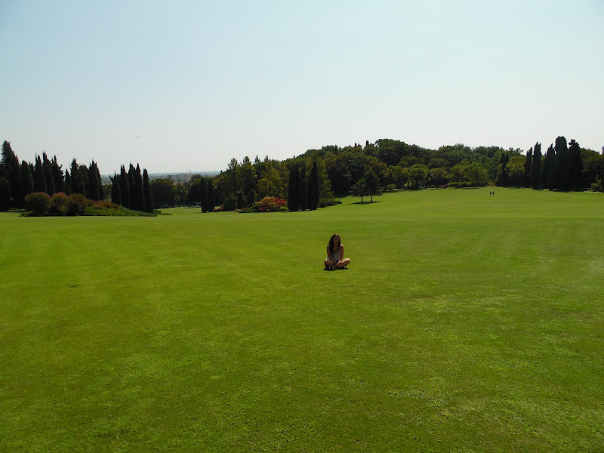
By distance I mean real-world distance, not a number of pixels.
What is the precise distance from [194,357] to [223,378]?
1.04m

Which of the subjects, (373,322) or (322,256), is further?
(322,256)

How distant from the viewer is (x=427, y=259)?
15.8 meters

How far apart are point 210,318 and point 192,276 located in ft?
14.7

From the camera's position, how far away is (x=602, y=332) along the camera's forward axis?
7664 mm

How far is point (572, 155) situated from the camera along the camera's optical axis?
253 feet

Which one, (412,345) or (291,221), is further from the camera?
(291,221)

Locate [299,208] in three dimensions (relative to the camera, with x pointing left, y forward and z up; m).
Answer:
(0.54, 75.69, 3.75)

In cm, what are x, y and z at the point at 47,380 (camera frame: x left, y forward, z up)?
(432, 636, -261)

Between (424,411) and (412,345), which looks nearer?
(424,411)

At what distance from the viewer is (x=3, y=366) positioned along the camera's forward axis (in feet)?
22.6

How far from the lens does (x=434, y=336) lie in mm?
7715

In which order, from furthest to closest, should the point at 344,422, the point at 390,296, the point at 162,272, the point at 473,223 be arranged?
the point at 473,223, the point at 162,272, the point at 390,296, the point at 344,422

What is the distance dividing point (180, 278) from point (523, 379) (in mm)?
10428

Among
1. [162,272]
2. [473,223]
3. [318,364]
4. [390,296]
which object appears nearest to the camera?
[318,364]

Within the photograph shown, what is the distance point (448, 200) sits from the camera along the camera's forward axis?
74750 mm

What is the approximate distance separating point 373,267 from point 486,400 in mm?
9034

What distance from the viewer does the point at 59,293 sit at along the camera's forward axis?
37.0 ft

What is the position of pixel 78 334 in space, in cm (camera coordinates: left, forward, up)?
(494, 825, -237)

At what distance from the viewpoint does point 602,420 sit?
505 cm

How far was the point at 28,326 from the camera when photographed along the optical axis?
870 centimetres

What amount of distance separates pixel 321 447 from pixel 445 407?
196 centimetres

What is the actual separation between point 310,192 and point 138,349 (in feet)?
224
